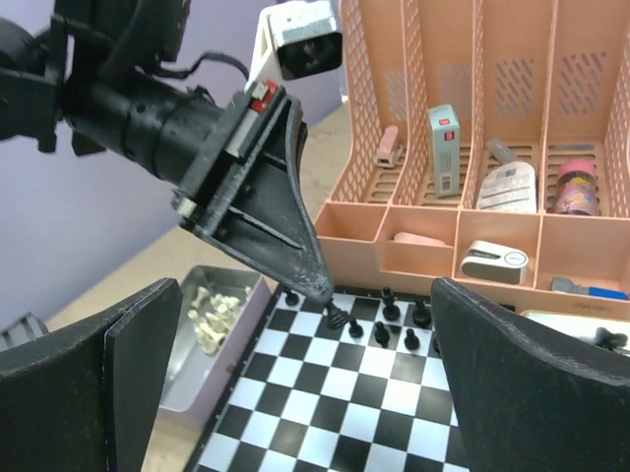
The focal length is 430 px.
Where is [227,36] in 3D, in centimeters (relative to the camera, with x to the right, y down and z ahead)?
(-14.8, -33.7, 72.4)

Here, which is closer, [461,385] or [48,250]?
[461,385]

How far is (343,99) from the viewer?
0.949 m

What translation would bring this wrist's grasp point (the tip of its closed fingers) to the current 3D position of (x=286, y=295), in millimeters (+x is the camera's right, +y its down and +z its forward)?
(-31, 56, 380)

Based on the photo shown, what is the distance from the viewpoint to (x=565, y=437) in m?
0.072

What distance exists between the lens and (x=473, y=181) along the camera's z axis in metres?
0.570

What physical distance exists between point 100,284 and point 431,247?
51.9cm

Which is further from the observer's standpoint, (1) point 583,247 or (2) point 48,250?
(2) point 48,250

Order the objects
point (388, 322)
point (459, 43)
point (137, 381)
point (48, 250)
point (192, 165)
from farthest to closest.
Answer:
1. point (48, 250)
2. point (459, 43)
3. point (388, 322)
4. point (192, 165)
5. point (137, 381)

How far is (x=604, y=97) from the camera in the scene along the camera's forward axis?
0.565m

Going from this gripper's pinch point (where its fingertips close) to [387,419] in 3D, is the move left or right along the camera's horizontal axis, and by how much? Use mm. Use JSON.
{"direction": "right", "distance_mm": 70}

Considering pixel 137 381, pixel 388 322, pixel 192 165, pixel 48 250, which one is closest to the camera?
pixel 137 381

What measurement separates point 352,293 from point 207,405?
0.204 m

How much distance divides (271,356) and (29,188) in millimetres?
428

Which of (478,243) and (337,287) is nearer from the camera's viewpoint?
(478,243)

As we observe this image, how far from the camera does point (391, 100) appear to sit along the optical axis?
2.224ft

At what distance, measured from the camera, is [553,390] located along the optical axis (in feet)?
0.248

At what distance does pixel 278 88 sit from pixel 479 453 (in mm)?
207

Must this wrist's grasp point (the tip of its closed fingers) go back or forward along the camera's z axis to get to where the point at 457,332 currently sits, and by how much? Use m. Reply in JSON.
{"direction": "back", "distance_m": 0.025}

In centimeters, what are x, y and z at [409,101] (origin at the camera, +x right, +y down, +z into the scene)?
(12.1, -17.3, 55.5)

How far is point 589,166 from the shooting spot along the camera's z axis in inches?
20.89

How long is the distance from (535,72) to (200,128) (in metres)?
0.512

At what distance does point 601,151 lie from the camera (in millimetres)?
594

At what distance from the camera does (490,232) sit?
0.468 metres

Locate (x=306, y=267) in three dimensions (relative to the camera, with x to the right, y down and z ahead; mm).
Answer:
(-5, 19, 249)

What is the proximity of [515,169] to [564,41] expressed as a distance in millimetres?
165

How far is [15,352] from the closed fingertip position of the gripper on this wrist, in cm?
8.7
